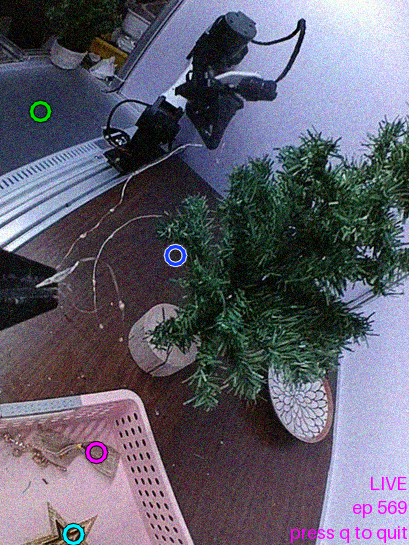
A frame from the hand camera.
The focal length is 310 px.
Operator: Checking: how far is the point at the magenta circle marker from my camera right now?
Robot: 29.9 centimeters.
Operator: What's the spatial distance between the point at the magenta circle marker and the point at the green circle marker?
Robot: 66.4 centimeters.
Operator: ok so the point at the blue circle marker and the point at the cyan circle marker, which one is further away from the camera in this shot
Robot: The point at the blue circle marker.
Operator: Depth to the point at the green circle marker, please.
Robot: 55.6 centimeters.
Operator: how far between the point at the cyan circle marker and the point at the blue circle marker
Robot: 48.3 centimeters.
